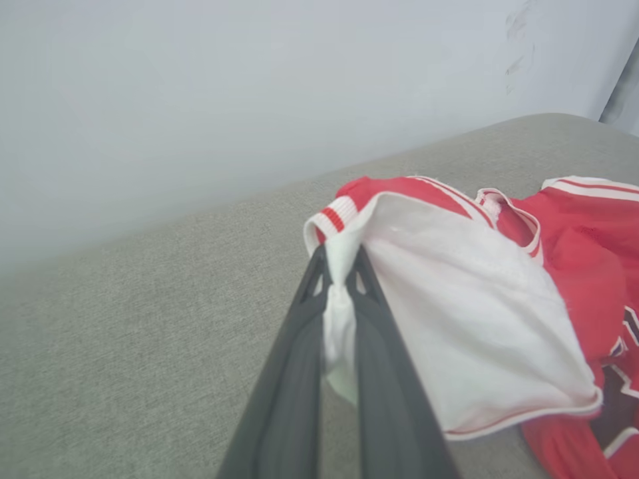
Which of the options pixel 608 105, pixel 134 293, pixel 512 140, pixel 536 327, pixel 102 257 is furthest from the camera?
pixel 608 105

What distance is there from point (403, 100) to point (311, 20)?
0.713 ft

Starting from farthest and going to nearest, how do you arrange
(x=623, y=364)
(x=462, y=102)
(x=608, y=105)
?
(x=608, y=105) → (x=462, y=102) → (x=623, y=364)

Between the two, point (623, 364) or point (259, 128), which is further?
point (259, 128)

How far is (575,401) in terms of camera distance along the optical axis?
10.9 cm

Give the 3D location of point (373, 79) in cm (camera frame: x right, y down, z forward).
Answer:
(8.7, -26.4, 52.2)

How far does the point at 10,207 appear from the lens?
42.2cm

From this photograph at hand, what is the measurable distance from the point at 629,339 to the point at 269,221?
284 millimetres

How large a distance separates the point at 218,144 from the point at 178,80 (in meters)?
0.10

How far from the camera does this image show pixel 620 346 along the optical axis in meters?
0.15

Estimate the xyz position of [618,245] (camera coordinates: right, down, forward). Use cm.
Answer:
(21.3, 0.5, 20.8)

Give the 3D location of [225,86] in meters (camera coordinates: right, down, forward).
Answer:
(-0.125, -0.205, 0.442)

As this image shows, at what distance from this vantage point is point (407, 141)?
2.062ft

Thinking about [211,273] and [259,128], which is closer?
[211,273]

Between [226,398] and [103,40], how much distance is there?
1.305 feet

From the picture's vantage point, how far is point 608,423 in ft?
0.42

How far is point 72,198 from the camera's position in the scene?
17.55 inches

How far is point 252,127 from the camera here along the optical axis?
0.49 m

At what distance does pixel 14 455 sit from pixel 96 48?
0.38 meters

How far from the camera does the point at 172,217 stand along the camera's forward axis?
516 millimetres

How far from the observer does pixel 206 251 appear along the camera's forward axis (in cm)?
29.9

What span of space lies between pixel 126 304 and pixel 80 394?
69 millimetres

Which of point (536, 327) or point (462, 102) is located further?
point (462, 102)
